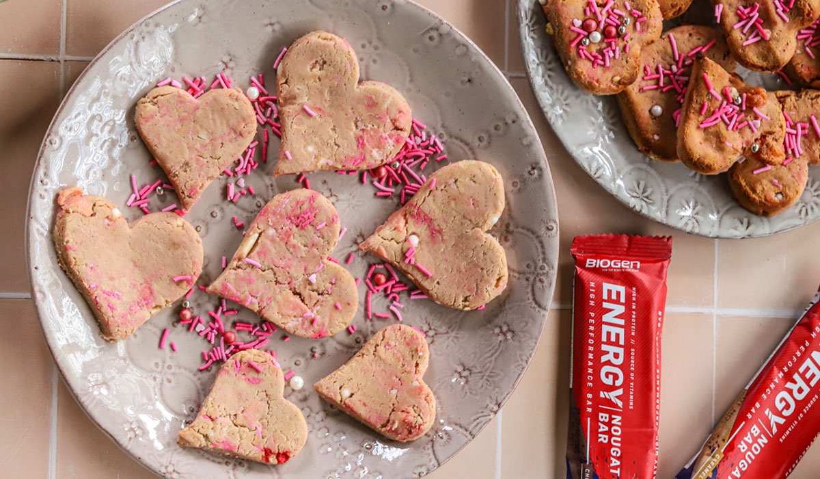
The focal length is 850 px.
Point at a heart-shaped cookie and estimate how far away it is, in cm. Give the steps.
Pixel: (124, 260)
Endpoints: (56, 220), (182, 294)
Size in pixels = sqrt((182 - 56)^2 + (294 - 220)^2) = 146 px
True size ≈ 6.9 cm
Distance = focal length * true size / size in pixels = 850 * 6.9 / 146 = 40.2 cm
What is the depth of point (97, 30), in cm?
42.7
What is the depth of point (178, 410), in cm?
41.4
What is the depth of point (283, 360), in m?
0.421
